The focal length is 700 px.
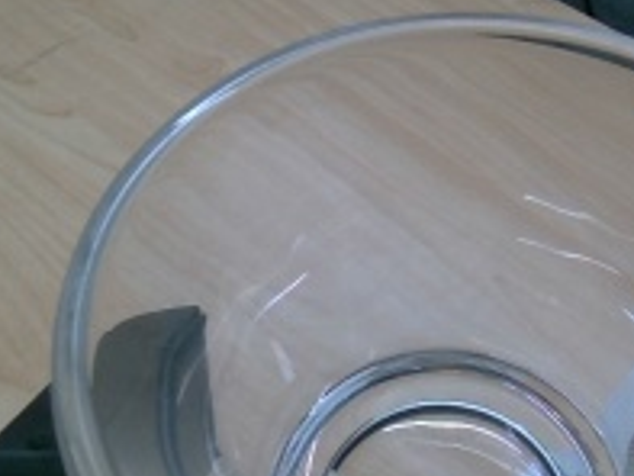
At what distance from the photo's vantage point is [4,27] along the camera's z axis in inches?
16.28

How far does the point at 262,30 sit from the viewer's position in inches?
15.84

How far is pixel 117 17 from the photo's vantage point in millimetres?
415

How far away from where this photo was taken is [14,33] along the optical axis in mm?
410

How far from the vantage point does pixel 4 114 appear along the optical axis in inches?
14.67

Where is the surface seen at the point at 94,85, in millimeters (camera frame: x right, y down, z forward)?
(-114, -78, 382)

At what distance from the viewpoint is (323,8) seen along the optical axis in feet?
1.351

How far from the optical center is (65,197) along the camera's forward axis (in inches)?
13.28

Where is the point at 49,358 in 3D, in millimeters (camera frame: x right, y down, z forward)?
(-106, 49, 289)

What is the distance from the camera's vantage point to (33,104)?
1.233 ft

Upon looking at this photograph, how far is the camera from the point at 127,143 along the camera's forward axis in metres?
0.356

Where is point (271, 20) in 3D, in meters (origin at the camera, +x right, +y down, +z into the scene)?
(-0.024, -0.121, 0.407)
